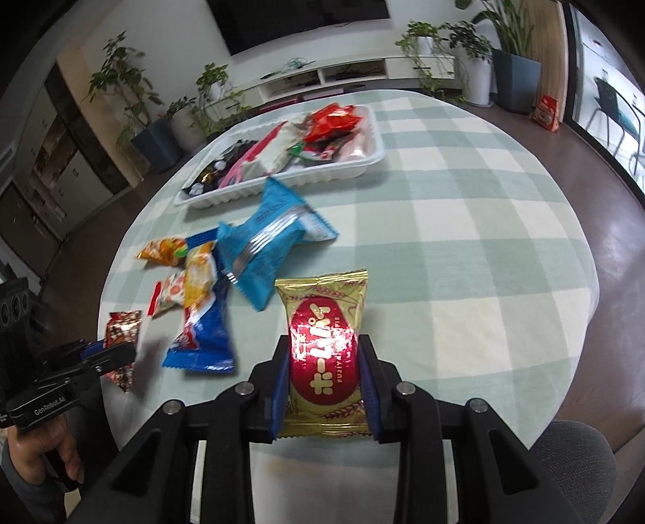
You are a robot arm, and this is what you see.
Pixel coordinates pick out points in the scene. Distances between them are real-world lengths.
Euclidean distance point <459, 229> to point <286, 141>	0.251 m
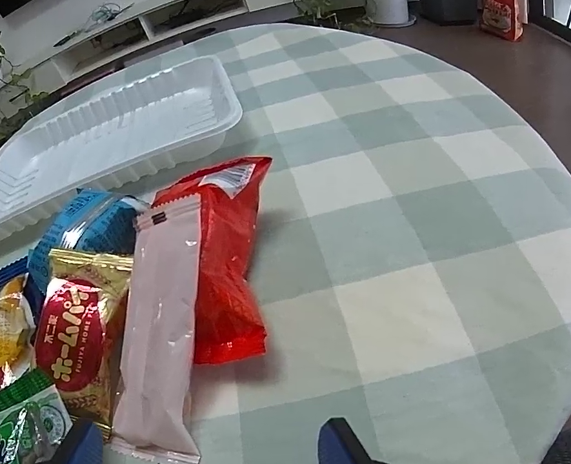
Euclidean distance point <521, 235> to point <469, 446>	0.125 m
